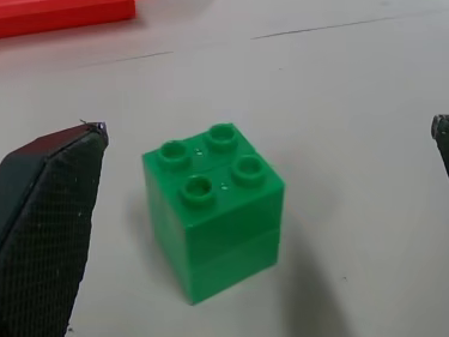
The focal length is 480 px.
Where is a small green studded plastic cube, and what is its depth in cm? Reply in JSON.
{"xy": [211, 209], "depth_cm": 12.4}
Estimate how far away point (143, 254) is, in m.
0.154
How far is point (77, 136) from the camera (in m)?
0.087
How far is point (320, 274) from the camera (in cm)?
14.9
